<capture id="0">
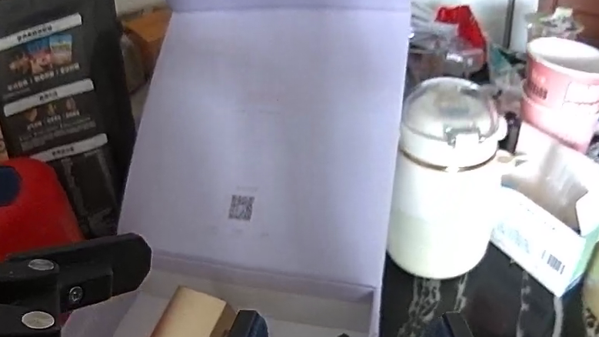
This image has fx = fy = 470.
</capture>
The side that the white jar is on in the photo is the right.
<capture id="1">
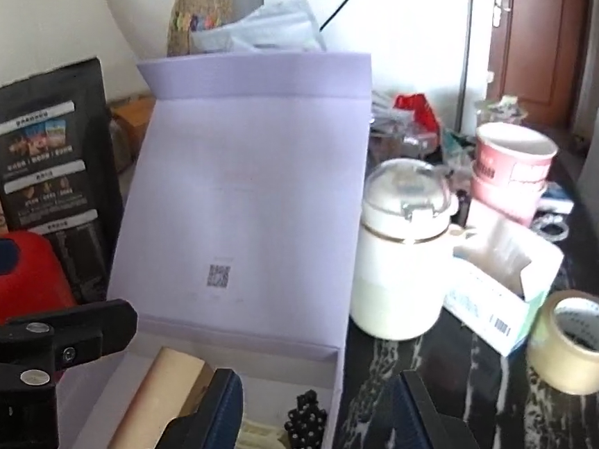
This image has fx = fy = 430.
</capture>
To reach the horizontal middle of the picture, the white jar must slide left.
